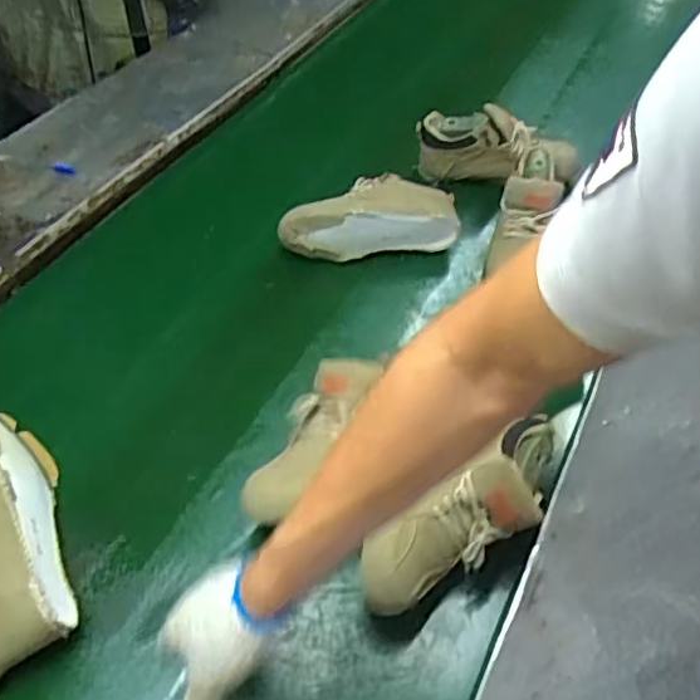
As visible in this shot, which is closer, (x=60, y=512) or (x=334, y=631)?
(x=334, y=631)

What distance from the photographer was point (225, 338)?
1004 mm

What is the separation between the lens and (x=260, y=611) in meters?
0.529

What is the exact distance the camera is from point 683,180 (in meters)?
0.249

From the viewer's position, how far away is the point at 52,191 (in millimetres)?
1111

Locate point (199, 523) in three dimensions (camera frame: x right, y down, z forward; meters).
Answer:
(-0.170, 0.194, 0.816)

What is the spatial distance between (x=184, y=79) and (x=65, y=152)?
0.266 meters

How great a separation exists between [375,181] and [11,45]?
166.5 cm

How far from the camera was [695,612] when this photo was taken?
72.1cm

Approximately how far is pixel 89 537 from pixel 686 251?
76.1cm

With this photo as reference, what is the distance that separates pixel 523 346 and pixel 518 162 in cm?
78.2

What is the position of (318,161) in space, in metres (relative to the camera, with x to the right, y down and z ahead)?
(-0.073, -0.446, 1.626)

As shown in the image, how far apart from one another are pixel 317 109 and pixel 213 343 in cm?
75.8

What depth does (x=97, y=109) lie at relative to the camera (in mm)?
1227

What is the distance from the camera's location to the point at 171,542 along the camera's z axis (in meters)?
0.799

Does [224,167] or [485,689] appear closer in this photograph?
[485,689]

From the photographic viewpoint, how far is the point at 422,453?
1.553 feet

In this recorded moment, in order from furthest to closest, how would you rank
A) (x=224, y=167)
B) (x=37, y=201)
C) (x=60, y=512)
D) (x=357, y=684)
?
(x=224, y=167)
(x=37, y=201)
(x=60, y=512)
(x=357, y=684)

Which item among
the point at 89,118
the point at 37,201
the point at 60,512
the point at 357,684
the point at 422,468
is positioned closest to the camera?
the point at 422,468

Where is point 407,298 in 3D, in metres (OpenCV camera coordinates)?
(0.087, -0.078, 1.034)

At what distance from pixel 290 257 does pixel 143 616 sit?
0.524m

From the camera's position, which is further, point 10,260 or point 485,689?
point 10,260

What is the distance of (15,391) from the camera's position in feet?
3.095
